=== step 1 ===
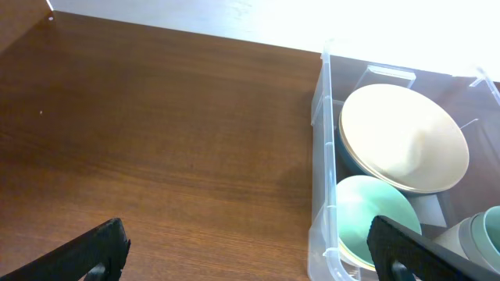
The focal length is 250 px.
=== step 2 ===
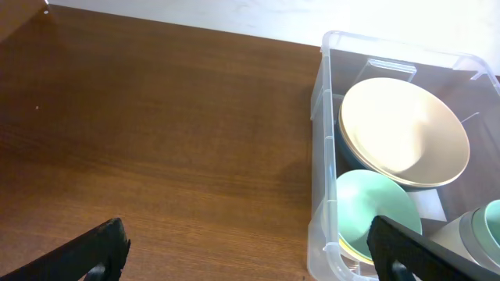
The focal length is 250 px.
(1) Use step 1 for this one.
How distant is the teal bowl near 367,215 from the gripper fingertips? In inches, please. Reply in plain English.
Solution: I estimate 13.4 inches.
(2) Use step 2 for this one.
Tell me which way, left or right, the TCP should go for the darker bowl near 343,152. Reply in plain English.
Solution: Hmm, right.
